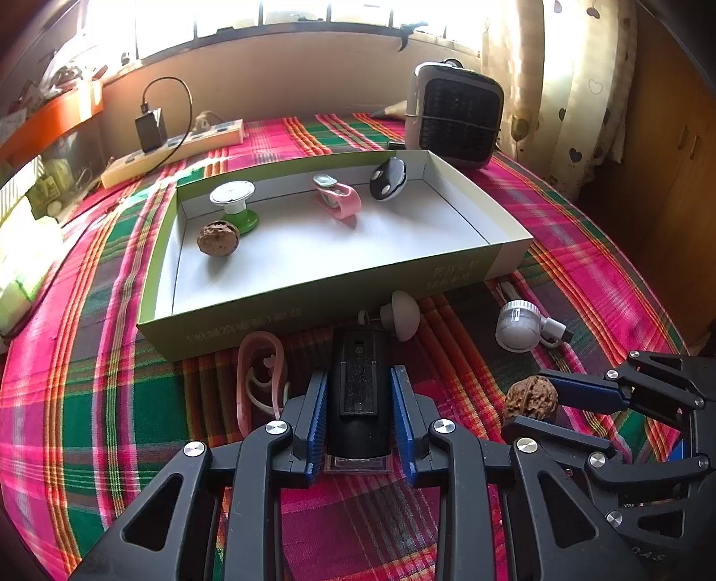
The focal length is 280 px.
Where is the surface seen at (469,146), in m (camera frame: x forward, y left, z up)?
(0.274, -0.134, 0.191)

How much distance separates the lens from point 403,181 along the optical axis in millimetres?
207

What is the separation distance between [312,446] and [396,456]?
0.177 ft

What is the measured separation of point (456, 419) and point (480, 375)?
0.030 m

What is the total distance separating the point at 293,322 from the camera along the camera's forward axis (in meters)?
0.134

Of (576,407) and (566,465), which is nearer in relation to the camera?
(566,465)

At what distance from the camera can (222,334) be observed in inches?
4.80

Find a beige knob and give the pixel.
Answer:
(401, 313)

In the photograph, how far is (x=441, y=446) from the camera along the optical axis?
72mm

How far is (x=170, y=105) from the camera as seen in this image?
358mm

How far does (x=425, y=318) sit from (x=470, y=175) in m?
0.244

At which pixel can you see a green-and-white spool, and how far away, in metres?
[234,199], 0.168 metres

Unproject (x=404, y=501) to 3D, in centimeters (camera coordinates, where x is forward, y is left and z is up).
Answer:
(9.6, -2.0, -8.5)

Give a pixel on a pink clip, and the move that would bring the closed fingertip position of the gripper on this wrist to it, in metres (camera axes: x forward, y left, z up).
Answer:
(339, 200), offset (0.064, 0.014, 0.112)

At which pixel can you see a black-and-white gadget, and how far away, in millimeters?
[387,179], 220 millimeters

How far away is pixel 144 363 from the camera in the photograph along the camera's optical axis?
0.404 feet

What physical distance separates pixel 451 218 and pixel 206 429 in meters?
0.236

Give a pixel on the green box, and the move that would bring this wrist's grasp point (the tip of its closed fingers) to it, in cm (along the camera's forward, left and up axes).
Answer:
[313, 291], offset (-0.8, 2.0, 4.1)

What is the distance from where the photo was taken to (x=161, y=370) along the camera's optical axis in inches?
4.82

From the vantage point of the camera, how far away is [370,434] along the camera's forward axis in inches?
3.87

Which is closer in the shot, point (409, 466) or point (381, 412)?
point (409, 466)

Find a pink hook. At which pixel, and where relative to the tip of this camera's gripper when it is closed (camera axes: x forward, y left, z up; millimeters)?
[262, 380], offset (-8, 45, -2)

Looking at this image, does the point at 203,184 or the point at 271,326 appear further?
the point at 203,184
